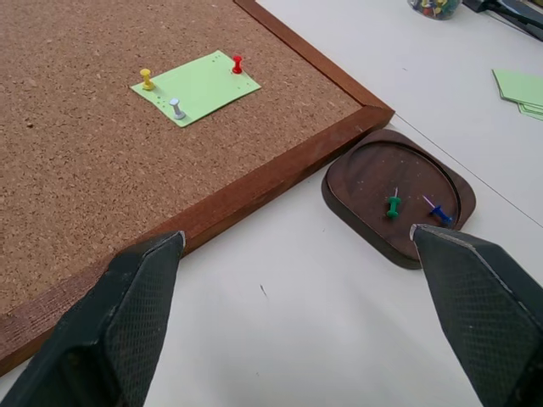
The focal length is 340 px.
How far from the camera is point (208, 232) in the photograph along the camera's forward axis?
0.18m

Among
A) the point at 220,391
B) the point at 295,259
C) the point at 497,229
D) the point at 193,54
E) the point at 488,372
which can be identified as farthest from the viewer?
the point at 193,54

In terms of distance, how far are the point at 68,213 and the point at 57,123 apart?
6.8cm

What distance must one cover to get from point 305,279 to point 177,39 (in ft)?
0.70

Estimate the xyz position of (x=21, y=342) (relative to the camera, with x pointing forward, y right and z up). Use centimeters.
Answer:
(13.9, -10.3, -5.8)

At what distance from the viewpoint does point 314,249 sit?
199 mm

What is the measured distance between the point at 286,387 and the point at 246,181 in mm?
113

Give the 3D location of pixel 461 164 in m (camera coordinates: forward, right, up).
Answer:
(0.263, 0.154, 0.032)

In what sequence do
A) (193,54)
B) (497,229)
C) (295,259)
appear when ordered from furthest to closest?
(193,54) → (497,229) → (295,259)

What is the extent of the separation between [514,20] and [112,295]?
1.812 feet

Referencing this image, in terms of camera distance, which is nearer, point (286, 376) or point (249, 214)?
point (286, 376)

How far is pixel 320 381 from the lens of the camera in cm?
16.4

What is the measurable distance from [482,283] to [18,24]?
0.33m

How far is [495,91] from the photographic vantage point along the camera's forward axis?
32.5cm

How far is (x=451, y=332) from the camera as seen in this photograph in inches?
3.26

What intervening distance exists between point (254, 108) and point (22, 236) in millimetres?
161

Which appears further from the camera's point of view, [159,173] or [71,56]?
[71,56]

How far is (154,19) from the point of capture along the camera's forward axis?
0.28m

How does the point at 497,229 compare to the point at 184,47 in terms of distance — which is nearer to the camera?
the point at 497,229

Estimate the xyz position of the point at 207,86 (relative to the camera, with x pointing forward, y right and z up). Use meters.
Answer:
(0.244, -0.044, 0.086)

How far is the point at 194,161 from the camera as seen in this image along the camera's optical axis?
0.680ft

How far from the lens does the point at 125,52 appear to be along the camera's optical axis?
250 mm

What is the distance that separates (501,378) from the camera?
6.5 cm
